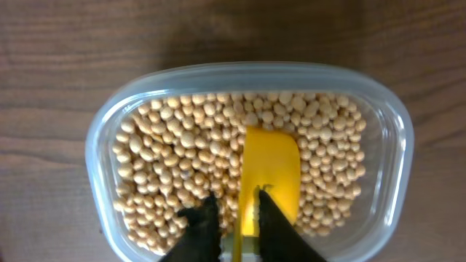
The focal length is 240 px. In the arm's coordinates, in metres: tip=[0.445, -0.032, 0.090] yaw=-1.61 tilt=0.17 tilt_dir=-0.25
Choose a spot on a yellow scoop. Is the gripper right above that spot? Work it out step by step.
Yellow scoop: pixel (271, 153)
Where the gripper would land: (228, 169)
Gap right in the image: about 0.021 m
Gap up in the image: about 0.015 m
Image right, in the arm's axes = (cos(yaw), sin(yaw)) = (cos(-1.61), sin(-1.61)) = (-0.039, -0.999)
Image up, in the arm's axes = (-sin(yaw), cos(yaw)) = (0.999, -0.039)
Move = gap right * image right + gap up * image up = 0.021 * (-0.039, -0.999) + 0.015 * (0.999, -0.039) = (0.014, -0.022) m
Target = tip + move = (0.445, -0.032) + (0.014, -0.022) = (0.459, -0.054) m
Length of the move = sqrt(0.014^2 + (-0.022)^2) = 0.026 m
Lined up (within 0.02 m)? 0.026 >= 0.02, so no
